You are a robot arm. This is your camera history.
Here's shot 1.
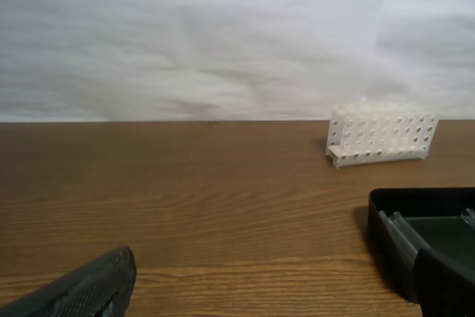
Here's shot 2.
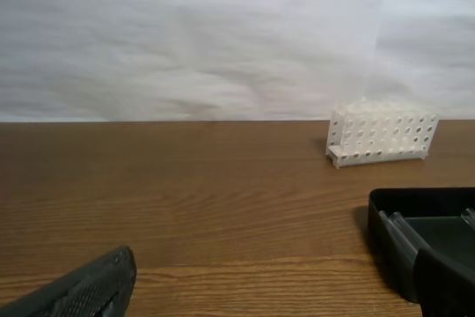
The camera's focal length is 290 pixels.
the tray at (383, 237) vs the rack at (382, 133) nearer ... tray
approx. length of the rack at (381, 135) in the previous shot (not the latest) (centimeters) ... 18.3
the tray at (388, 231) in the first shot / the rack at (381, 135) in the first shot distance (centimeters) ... 20.6
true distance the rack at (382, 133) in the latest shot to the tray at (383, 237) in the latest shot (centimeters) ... 20.4
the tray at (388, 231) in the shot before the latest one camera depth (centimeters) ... 29.7
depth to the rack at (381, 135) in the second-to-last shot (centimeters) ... 46.0
